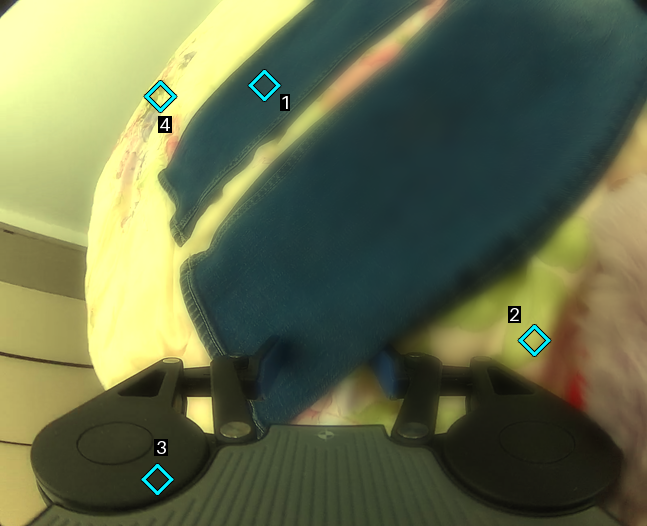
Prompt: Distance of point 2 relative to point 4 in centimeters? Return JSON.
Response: {"estimate_cm": 79.2}

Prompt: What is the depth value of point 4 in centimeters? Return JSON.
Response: {"estimate_cm": 54.9}

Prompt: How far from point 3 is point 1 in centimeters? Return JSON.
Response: {"estimate_cm": 33.9}

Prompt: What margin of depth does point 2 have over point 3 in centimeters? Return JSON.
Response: {"estimate_cm": 6.1}

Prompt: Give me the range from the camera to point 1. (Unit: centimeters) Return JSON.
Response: {"estimate_cm": 27.8}

